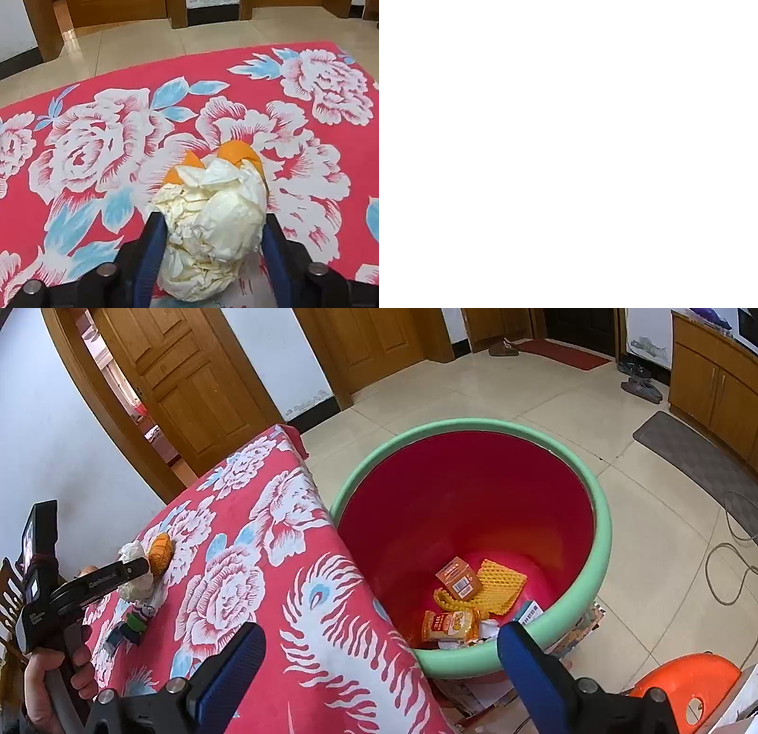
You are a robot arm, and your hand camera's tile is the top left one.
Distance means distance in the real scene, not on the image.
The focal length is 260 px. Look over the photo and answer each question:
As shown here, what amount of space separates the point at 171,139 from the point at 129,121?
0.152ft

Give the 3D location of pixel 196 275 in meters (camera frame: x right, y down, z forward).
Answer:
(0.002, 0.055, 0.112)

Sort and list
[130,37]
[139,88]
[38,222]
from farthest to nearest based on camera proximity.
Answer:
[130,37]
[139,88]
[38,222]

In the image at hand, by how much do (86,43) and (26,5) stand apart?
20.77 inches

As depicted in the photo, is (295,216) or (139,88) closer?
(295,216)

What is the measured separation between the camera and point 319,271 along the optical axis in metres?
0.071

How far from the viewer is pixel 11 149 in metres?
0.221

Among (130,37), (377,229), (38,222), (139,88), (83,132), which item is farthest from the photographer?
(130,37)

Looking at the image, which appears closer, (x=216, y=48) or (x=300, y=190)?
(x=300, y=190)

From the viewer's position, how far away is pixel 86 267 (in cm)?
14.5

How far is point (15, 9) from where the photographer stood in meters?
1.162

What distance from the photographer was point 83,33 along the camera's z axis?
171.2 cm

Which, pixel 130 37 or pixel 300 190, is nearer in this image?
pixel 300 190

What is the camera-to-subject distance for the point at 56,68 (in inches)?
55.88

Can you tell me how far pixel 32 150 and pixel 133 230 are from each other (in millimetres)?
135

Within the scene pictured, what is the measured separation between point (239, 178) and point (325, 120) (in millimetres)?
139

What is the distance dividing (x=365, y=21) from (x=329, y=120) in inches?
88.27

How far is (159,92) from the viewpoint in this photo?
0.245 metres

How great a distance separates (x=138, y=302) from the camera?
0.232 feet

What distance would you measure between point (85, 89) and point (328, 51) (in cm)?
29.5

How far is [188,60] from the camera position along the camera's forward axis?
0.922 feet

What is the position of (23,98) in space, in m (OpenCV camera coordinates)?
(-0.958, -0.306, 1.266)

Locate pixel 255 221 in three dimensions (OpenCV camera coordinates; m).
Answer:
(0.027, 0.028, 0.106)
